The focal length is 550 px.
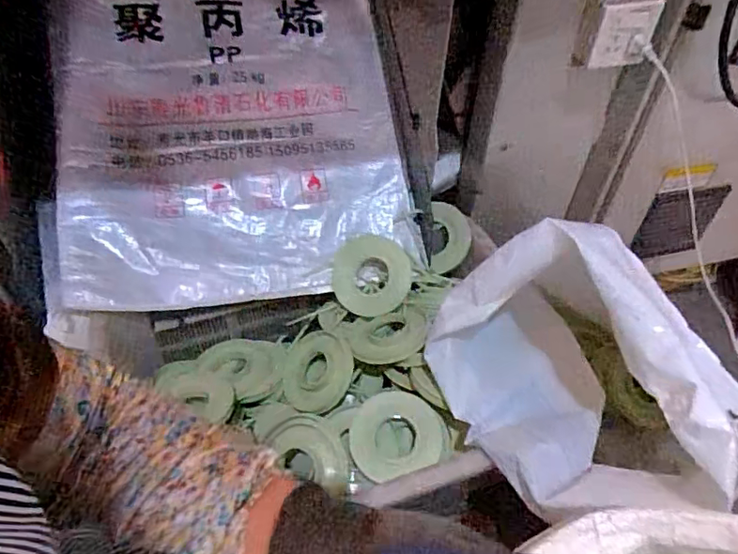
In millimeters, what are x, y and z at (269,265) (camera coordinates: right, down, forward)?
(-165, -19, 903)

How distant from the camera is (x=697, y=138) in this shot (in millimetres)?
843

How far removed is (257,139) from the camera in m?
0.938

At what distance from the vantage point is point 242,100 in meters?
0.942

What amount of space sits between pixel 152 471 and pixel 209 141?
0.681 m

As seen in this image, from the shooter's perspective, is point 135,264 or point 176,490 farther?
point 135,264

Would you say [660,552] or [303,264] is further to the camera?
[303,264]

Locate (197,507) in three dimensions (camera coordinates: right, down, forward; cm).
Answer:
(-10.5, 14.1, 33.4)

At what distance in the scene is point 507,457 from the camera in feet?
2.088

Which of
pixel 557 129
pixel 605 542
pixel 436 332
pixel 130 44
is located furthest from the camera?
pixel 130 44

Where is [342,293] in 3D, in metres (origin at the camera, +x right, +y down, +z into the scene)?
(-0.044, 0.027, 0.908)

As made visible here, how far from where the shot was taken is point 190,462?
34.8cm

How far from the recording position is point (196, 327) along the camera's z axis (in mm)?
889

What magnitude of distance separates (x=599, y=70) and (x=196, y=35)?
668 mm

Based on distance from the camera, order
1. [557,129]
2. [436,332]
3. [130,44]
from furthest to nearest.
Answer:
[130,44] > [557,129] > [436,332]

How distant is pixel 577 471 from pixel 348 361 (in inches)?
14.97

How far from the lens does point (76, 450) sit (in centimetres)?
35.3

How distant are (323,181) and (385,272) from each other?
19.7cm

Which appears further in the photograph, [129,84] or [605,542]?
[129,84]

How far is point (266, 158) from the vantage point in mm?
936

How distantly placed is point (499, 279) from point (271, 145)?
481 mm

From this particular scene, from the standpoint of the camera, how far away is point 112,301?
0.807 m

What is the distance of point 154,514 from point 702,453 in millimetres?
471
